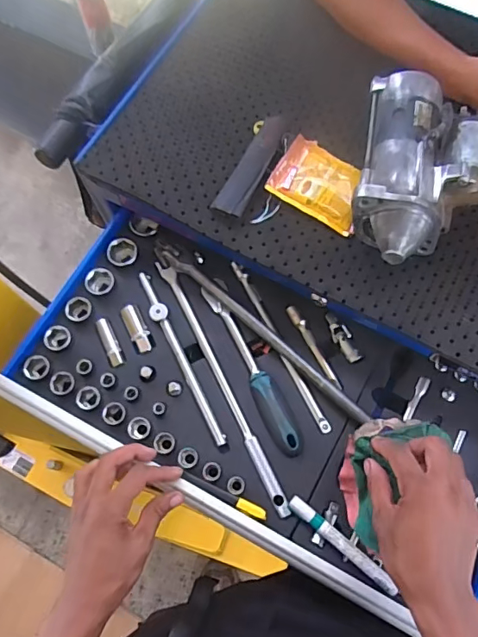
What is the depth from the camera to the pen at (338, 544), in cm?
53.8
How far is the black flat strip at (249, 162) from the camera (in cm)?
59.5
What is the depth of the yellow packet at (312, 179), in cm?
59.5
